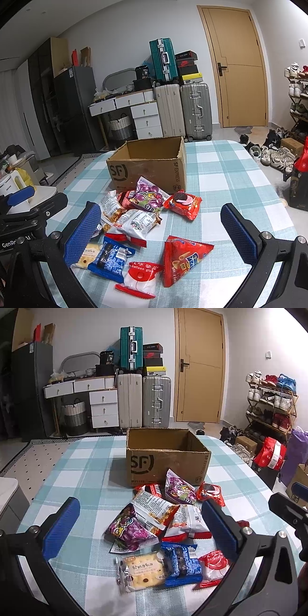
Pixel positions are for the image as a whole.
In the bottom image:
Work out how far the door @ 200,367 is from the camera's viewpoint.
A. 399 centimetres B. 201 centimetres
Answer:
B
Is the surface at 171,418 more than 100 centimetres from where the picture was taken?
A. Yes B. No
Answer:
A
How far away from the viewer does the cardboard box @ 168,460 sit?
A. 34 centimetres B. 87 centimetres C. 21 centimetres D. 55 centimetres
Answer:
A
how much farther is the surface at 212,416 compared to the table @ 87,474
A. 212 centimetres B. 150 centimetres C. 300 centimetres D. 425 centimetres
Answer:
A
Need the closer of the surface at 135,409 and the surface at 103,461 to the camera.
A. the surface at 103,461 B. the surface at 135,409
Answer:
A
